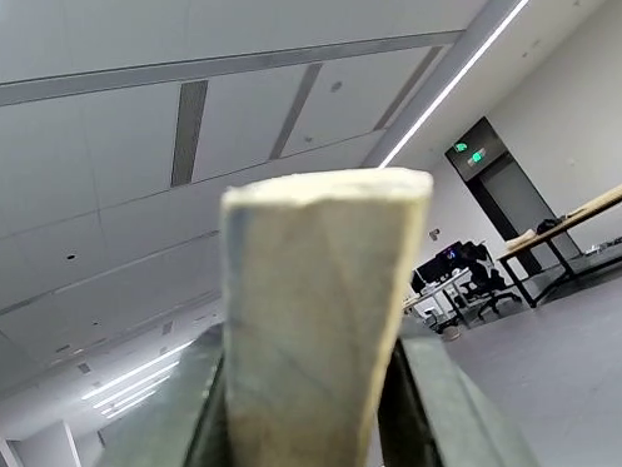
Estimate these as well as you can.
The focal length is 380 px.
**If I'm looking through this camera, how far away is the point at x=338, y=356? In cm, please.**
6.0

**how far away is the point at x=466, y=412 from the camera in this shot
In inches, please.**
2.2

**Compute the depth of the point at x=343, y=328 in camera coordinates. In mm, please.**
60

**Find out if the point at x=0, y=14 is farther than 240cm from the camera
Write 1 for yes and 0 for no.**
0

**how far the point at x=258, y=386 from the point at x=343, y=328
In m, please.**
0.017

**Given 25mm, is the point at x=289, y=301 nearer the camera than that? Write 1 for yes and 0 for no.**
0

